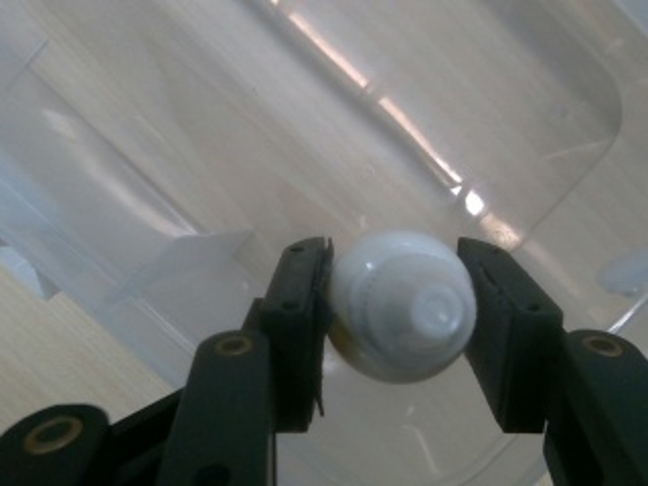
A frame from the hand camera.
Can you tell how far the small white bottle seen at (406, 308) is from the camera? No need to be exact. It's 0.08 m away.
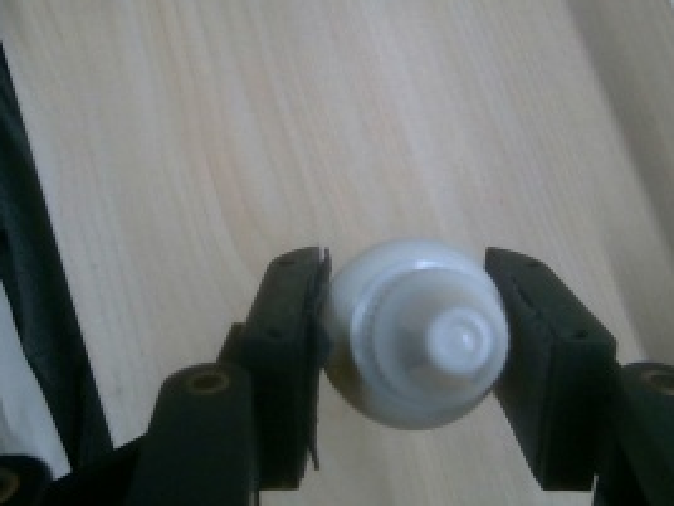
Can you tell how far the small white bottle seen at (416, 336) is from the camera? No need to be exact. It's 0.08 m away.
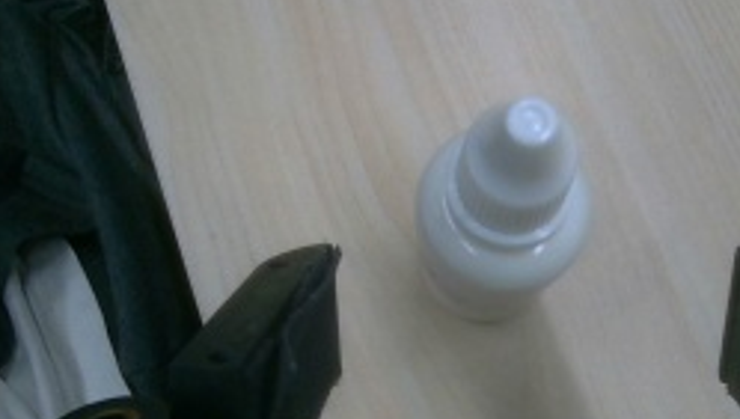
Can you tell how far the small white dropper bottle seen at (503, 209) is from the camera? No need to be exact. It's 0.09 m away.
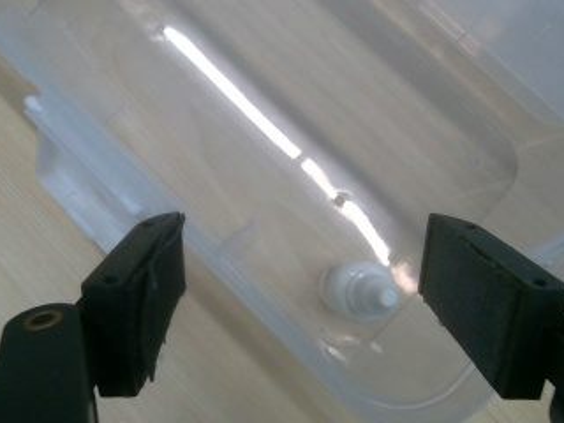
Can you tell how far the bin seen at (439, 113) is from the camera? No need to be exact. It's 0.25 m away.
